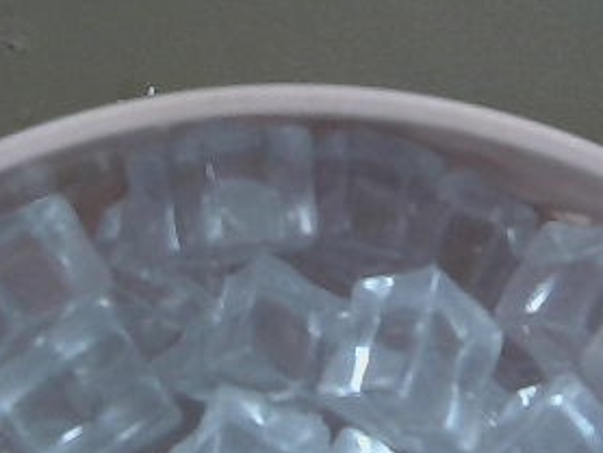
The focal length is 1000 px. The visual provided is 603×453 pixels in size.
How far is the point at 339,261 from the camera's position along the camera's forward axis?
17.1cm

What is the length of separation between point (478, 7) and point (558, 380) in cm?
8.7

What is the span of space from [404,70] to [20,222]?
0.09 m

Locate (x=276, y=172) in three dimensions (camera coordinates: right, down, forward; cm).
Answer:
(-0.4, -0.9, 16.5)

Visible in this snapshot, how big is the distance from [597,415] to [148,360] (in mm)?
76

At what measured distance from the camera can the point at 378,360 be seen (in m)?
0.17

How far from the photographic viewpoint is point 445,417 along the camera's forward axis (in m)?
0.17

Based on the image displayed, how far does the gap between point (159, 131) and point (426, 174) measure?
0.146ft

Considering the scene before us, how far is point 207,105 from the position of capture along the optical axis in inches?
4.87

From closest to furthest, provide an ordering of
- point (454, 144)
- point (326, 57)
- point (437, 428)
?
point (454, 144), point (437, 428), point (326, 57)

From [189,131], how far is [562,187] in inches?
2.26

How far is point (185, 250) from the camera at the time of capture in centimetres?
17.0

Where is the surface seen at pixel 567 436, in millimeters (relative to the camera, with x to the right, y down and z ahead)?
(45, 36, 175)

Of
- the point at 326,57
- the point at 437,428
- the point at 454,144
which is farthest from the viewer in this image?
the point at 326,57

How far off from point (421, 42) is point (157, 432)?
0.330 feet

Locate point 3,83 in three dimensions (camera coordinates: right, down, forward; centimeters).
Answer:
(-6.6, -3.2, 22.2)

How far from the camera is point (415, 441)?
17.6 cm

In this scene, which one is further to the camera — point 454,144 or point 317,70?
point 317,70

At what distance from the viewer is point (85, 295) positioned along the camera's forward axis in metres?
0.17

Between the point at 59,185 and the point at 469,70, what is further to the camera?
the point at 469,70

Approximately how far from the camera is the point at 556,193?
0.509ft

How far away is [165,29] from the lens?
21.8 centimetres

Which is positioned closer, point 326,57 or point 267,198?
point 267,198
